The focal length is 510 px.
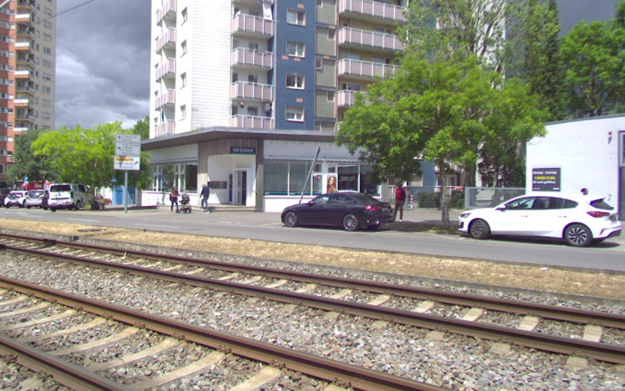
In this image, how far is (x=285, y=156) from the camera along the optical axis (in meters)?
31.6

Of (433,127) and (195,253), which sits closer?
(195,253)

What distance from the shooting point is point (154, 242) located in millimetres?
13712

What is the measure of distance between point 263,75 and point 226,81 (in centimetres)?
369

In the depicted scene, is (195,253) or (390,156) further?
(390,156)

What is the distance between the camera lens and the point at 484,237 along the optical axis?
1692 cm

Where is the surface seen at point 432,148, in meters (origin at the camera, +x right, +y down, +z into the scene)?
(4.47, -1.74, 20.07)

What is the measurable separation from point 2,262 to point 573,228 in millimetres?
14861

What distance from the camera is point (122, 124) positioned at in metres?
35.4

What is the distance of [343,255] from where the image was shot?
1129 cm

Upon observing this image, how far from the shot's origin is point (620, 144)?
2646cm

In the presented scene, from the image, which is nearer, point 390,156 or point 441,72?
point 441,72

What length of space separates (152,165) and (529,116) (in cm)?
3027

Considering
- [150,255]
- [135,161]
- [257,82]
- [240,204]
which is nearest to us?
[150,255]

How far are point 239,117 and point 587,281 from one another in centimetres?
3683

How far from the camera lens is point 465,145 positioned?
17.3 m

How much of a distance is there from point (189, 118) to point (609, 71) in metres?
33.3

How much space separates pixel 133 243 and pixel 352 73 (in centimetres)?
3607

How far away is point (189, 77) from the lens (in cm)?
4106

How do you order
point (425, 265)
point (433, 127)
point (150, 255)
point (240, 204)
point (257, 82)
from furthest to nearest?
1. point (257, 82)
2. point (240, 204)
3. point (433, 127)
4. point (150, 255)
5. point (425, 265)

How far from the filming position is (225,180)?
33.2 metres

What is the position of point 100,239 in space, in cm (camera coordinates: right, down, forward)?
(-625, 128, 1428)

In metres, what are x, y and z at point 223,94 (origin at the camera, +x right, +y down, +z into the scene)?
(-7.60, -8.39, 42.19)
